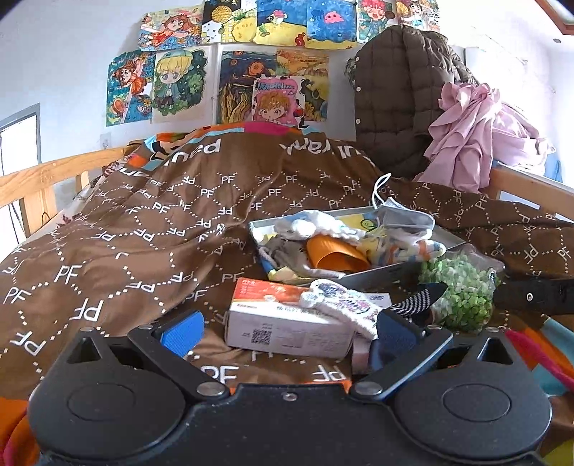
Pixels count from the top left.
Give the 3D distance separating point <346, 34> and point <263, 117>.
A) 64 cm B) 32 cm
A
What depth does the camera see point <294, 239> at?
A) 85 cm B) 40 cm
B
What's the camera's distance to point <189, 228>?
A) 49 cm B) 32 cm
A
